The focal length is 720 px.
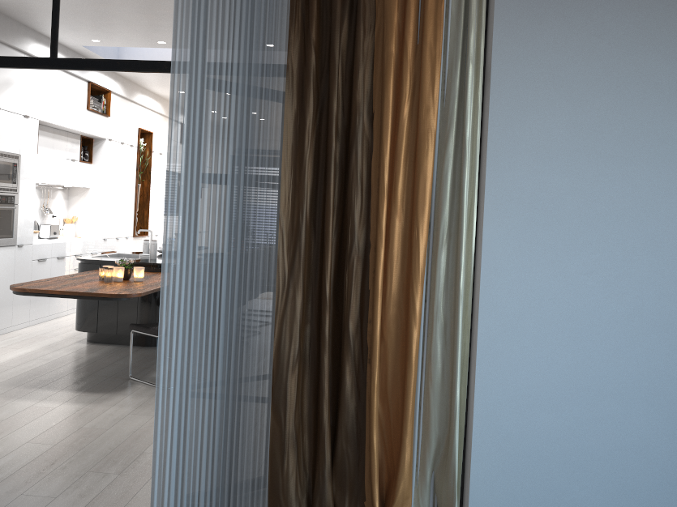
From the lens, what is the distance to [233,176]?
311cm

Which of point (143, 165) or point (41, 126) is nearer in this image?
point (41, 126)

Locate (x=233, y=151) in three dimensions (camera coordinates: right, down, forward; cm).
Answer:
(-46, -45, 311)

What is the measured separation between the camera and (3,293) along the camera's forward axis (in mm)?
7657

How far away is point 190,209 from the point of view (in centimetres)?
313

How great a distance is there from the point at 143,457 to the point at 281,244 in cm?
198

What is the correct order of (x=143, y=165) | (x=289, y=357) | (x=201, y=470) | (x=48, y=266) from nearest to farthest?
1. (x=289, y=357)
2. (x=201, y=470)
3. (x=48, y=266)
4. (x=143, y=165)

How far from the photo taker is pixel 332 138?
2.93 meters

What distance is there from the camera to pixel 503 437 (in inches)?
122

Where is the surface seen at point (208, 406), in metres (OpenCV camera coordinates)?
(-0.57, 0.66, 3.15)

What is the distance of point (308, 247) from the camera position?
9.77 ft

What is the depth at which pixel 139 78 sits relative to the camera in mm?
10534

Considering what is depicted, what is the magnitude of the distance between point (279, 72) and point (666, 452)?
228cm

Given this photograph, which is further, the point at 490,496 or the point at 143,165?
the point at 143,165

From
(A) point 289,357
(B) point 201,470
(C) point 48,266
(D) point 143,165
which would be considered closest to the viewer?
(A) point 289,357

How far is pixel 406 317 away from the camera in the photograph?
299 centimetres

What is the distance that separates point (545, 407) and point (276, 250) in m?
1.31

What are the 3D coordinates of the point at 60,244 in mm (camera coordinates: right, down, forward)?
(-3474, -117, 8900)

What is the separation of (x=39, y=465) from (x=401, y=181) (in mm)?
2606

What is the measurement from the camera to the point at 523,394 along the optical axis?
3.09 metres

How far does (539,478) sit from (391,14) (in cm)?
204

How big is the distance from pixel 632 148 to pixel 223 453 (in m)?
2.17

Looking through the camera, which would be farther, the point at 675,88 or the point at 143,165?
the point at 143,165
